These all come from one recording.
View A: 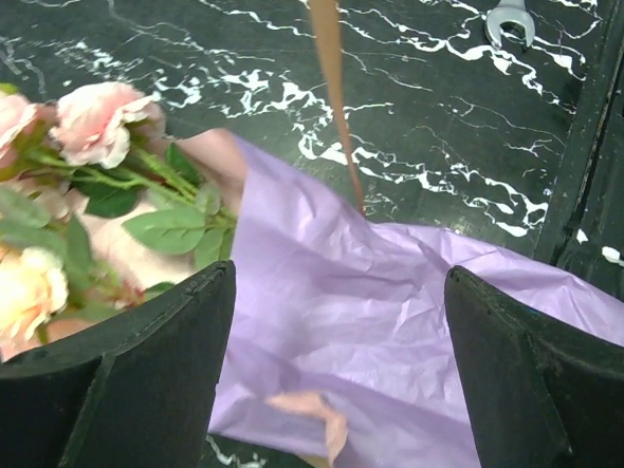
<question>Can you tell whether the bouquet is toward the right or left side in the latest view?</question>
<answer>left</answer>
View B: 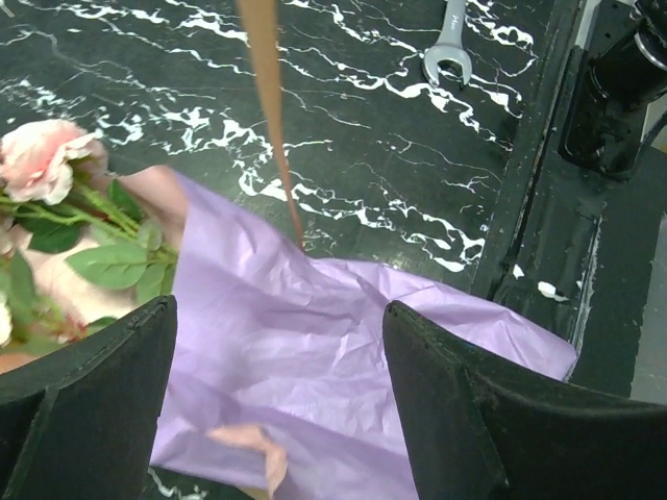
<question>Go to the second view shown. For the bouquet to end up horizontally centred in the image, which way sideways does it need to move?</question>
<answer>right</answer>
